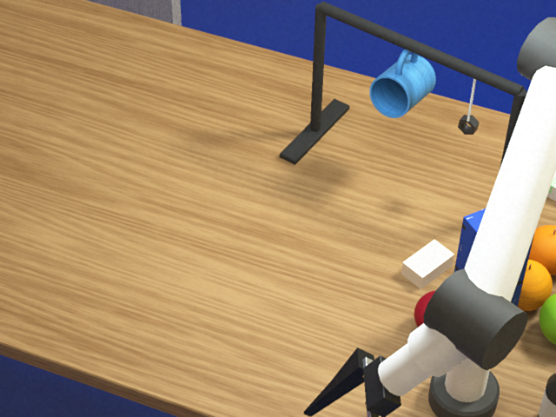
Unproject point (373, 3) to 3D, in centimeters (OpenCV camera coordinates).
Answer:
(27.7, -59.3, 376.7)

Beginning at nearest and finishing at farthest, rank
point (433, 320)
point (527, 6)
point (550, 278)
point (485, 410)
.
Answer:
point (433, 320) → point (485, 410) → point (550, 278) → point (527, 6)

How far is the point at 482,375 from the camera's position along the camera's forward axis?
1.665 metres

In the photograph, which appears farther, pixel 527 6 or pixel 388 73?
pixel 527 6

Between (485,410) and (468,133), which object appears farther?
(468,133)

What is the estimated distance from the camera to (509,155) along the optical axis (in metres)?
1.334

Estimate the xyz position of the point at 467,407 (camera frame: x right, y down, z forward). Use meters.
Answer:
(0.247, 0.258, 1.696)

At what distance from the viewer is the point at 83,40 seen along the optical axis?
7.396ft

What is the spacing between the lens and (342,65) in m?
3.573

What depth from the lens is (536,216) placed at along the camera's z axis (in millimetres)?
1310

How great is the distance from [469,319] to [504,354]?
0.066 meters

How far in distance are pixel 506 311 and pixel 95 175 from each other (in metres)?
0.935

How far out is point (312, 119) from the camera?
81.48 inches

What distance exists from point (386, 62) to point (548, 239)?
5.858 feet

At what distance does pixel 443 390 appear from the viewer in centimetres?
171.3

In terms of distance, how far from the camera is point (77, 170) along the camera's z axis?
203.5 cm

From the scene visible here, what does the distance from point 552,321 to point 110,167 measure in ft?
2.370
